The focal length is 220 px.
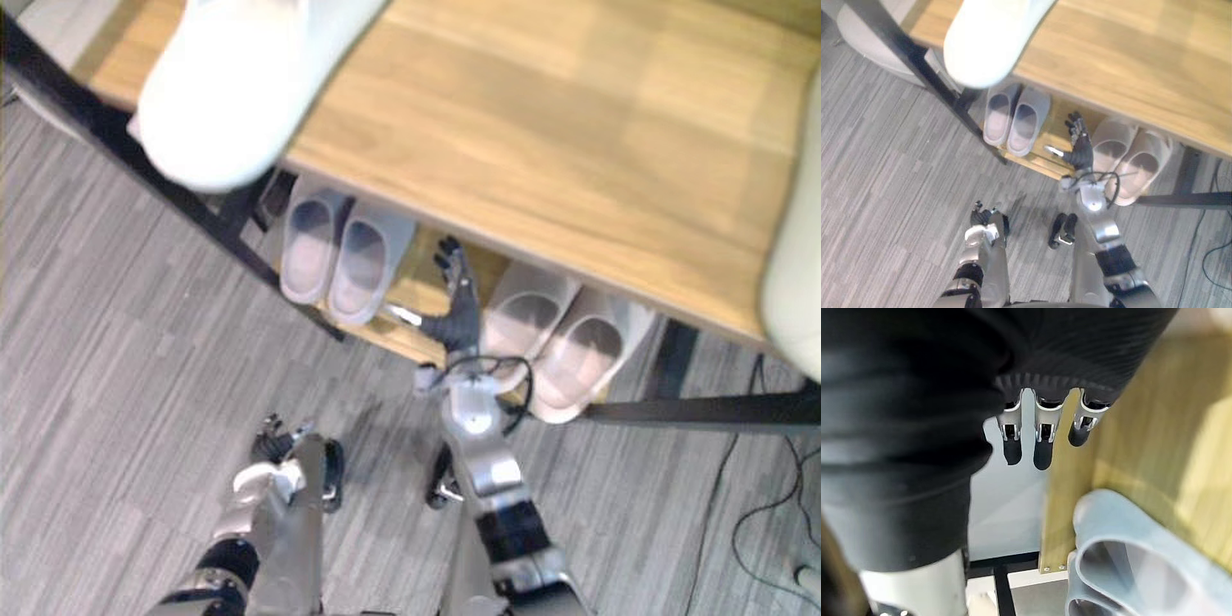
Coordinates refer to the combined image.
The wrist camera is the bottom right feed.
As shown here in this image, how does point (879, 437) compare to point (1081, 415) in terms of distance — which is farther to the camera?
point (1081, 415)

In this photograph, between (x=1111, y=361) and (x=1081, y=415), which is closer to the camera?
(x=1111, y=361)

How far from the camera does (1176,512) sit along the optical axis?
189mm

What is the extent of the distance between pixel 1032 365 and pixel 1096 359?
2.0cm

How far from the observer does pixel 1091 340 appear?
63 mm

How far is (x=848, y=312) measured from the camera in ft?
0.112

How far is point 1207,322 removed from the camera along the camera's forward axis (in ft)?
0.445

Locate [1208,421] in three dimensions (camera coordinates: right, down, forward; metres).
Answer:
(0.128, -0.028, 0.156)

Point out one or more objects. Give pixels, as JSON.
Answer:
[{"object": "grey slipper", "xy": [1130, 586]}]

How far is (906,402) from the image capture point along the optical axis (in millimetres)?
41

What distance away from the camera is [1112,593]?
9.46 inches

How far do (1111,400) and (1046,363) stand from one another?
0.047 meters

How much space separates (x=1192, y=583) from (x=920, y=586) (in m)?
0.196

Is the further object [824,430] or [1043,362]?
[1043,362]

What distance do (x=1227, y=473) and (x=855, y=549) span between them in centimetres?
19.8

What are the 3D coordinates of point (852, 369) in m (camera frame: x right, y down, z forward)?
(-0.029, -0.015, 0.037)

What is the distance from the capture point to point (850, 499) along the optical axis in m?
0.043

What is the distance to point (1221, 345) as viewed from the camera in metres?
0.139
